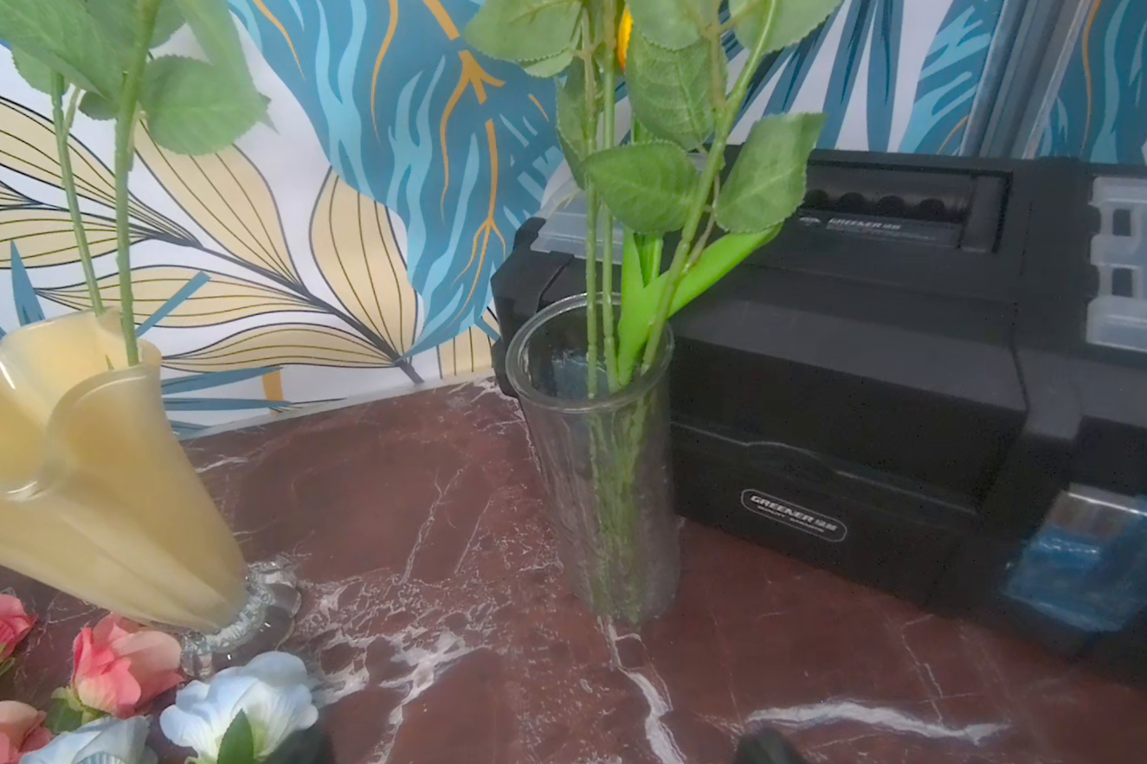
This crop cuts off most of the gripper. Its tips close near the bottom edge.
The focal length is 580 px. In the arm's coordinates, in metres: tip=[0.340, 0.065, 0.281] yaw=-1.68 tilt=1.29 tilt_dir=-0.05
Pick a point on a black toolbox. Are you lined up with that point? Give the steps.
Black toolbox: pixel (1024, 398)
Spot straight below the gripper: below the image
Gap right in the image ≈ 0.188 m
Gap up in the image ≈ 0.148 m
Image right, in the arm's axes = (cos(yaw), sin(yaw)) = (cos(-1.68), sin(-1.68)) = (-0.109, -0.994)
Image up, in the arm's axes = (-sin(yaw), cos(yaw)) = (0.994, -0.109)
Move = gap right × image right + gap up × image up = 0.188 × (-0.109, -0.994) + 0.148 × (0.994, -0.109) = (0.127, -0.203) m
New position = tip + move = (0.340, 0.065) + (0.127, -0.203) = (0.467, -0.138) m
Distance to move = √(0.127² + (-0.203)²) = 0.239 m
Lined up (within 0.02 m)? 0.239 ≥ 0.02, so no
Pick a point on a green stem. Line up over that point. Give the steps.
Green stem: pixel (61, 113)
Spot straight below the gripper: below the image
Gap right in the image ≈ -0.249 m
Gap up in the image ≈ 0.300 m
Image right, in the arm's axes = (cos(yaw), sin(yaw)) = (cos(-1.68), sin(-1.68)) = (-0.109, -0.994)
Image up, in the arm's axes = (-sin(yaw), cos(yaw)) = (0.994, -0.109)
Move = gap right × image right + gap up × image up = -0.249 × (-0.109, -0.994) + 0.300 × (0.994, -0.109) = (0.325, 0.215) m
New position = tip + move = (0.340, 0.065) + (0.325, 0.215) = (0.665, 0.280) m
Distance to move = √(0.325² + 0.215²) = 0.390 m
Lined up before moving (within 0.02 m)? 0.390 ≥ 0.02, so no
